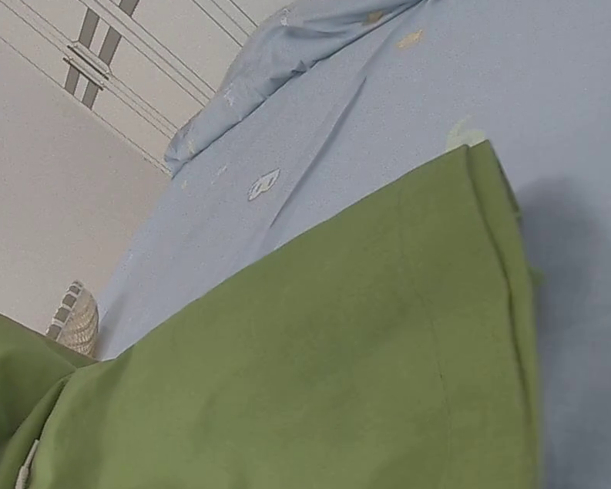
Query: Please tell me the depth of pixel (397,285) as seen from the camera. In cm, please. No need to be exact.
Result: The camera depth at pixel (397,285) is 14 centimetres.
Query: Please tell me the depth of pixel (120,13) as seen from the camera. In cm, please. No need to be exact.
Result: The camera depth at pixel (120,13) is 139 centimetres.
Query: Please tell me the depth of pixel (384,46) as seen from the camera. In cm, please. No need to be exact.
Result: The camera depth at pixel (384,46) is 39 centimetres.
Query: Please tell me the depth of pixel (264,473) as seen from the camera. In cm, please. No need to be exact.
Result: The camera depth at pixel (264,473) is 15 centimetres.
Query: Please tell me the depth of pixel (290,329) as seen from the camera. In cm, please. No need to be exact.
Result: The camera depth at pixel (290,329) is 17 centimetres.
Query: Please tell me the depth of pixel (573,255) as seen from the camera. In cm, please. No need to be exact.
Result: The camera depth at pixel (573,255) is 10 centimetres.
